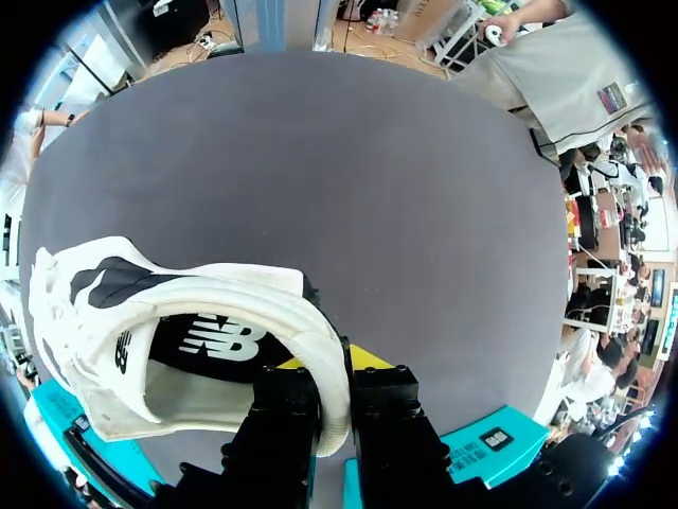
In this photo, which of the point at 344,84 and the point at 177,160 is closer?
the point at 177,160

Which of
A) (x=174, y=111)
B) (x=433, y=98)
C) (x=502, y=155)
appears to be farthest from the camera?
(x=502, y=155)

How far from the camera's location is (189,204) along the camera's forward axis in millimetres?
217

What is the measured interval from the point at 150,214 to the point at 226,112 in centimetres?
16.4

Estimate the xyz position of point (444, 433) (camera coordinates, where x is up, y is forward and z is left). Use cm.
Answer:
(-30.7, 27.3, -19.0)

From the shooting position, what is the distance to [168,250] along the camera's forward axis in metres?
0.21

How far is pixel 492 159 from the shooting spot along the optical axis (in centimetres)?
28.8

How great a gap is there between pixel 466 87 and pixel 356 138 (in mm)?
302

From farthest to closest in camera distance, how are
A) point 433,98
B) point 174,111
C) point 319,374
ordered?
point 433,98, point 174,111, point 319,374

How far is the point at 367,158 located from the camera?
0.825 feet

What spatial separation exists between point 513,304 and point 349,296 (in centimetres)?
29.8

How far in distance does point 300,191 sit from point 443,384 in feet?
1.08

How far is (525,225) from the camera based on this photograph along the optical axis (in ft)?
0.99

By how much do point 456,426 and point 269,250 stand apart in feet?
1.40

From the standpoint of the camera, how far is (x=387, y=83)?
259 millimetres

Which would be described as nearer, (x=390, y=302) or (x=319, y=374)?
(x=319, y=374)

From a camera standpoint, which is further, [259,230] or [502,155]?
[502,155]

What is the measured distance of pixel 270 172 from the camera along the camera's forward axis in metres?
0.23

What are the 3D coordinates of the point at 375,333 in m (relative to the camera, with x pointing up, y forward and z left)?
(-0.087, 0.251, -0.045)

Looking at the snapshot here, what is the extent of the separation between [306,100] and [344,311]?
272 millimetres

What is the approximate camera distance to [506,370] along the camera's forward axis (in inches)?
11.65

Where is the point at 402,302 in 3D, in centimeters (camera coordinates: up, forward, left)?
(-5.1, 25.7, -7.8)

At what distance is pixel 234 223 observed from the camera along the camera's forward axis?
0.23 metres
